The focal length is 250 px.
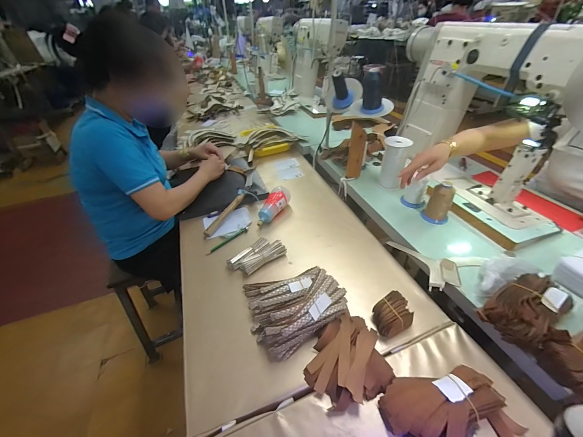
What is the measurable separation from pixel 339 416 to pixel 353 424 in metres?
0.023

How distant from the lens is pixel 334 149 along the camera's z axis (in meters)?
0.990

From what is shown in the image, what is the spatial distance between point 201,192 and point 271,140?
417 mm

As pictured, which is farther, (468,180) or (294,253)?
(468,180)

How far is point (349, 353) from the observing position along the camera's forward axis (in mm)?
441

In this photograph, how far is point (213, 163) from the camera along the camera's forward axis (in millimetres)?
856

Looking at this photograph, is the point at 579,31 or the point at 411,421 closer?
the point at 411,421

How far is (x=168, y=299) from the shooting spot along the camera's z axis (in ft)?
4.090

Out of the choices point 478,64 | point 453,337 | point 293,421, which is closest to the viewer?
point 293,421

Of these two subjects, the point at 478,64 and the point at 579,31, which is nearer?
the point at 579,31

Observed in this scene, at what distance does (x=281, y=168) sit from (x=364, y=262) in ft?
1.659

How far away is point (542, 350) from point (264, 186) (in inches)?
29.50

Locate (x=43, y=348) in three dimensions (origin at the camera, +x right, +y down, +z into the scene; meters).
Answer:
(-1.082, 0.569, 1.111)

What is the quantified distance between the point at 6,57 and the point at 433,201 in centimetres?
223.7

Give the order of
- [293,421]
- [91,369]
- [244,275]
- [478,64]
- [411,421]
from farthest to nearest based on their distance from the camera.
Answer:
[91,369], [478,64], [244,275], [293,421], [411,421]

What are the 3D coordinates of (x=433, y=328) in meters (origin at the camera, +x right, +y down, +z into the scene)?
(0.281, 0.217, 0.503)

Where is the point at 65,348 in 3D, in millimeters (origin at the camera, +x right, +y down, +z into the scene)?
(-969, 558, 1090)

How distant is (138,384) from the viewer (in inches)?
40.94

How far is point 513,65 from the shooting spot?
0.609 m

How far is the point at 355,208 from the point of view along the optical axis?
0.856 metres

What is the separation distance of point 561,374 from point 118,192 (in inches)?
37.98

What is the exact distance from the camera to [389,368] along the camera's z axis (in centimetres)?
43.7

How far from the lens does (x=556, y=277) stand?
1.714 feet
